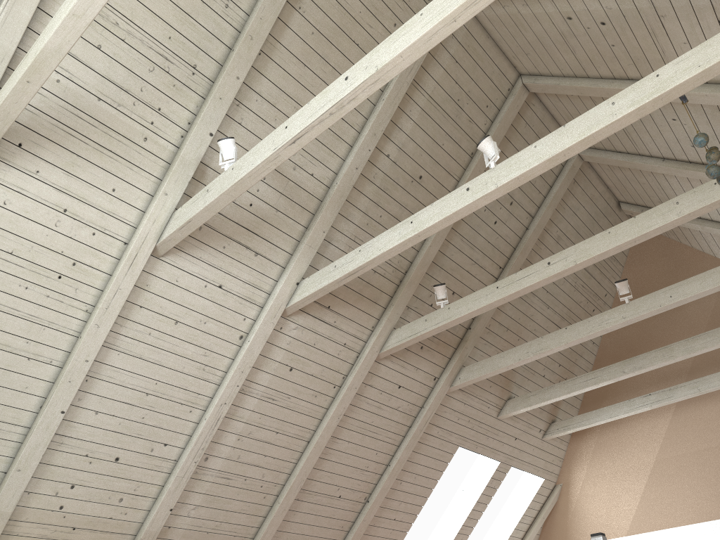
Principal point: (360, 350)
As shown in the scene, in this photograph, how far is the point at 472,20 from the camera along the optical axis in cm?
255

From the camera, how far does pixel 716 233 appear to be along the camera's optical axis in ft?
10.7

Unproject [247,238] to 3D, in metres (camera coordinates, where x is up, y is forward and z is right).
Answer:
(0.43, 2.36, -0.43)

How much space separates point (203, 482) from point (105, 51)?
5.59 feet

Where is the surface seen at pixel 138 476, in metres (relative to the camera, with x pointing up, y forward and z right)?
(-0.51, 2.50, -0.90)

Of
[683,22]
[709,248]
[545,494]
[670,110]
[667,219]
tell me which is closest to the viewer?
[683,22]

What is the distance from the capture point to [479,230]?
3.07 meters

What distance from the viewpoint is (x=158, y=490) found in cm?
258

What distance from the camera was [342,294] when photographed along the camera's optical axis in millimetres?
2732

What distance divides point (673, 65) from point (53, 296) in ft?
6.56

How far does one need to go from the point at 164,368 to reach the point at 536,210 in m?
2.06

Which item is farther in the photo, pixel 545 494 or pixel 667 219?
pixel 545 494

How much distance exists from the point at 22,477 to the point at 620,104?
2292mm

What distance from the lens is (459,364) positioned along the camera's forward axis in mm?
3327

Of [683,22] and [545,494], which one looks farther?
[545,494]

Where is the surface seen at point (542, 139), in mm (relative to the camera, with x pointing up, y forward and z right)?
(654, 1919, 566)

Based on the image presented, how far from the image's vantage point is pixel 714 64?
162 centimetres

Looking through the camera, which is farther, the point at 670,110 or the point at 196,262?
the point at 670,110

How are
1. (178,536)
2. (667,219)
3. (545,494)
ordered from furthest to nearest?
1. (545,494)
2. (178,536)
3. (667,219)

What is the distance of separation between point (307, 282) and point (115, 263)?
0.73 m

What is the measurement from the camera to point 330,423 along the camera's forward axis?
2.95 metres

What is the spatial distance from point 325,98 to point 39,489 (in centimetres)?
172

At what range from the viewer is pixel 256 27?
6.67ft
